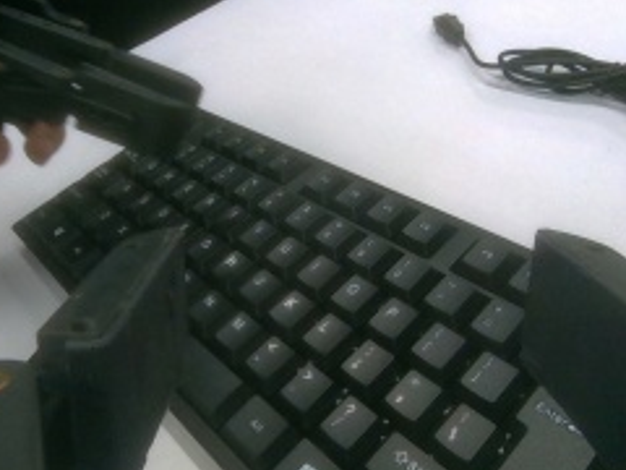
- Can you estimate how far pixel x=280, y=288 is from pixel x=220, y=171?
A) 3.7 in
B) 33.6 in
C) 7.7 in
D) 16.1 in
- A
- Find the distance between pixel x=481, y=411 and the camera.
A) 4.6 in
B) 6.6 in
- B
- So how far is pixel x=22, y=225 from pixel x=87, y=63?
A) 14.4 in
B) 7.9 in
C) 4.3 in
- C
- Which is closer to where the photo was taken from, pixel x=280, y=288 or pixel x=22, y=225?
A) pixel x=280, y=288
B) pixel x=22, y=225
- A
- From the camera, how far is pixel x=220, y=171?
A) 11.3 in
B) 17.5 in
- A
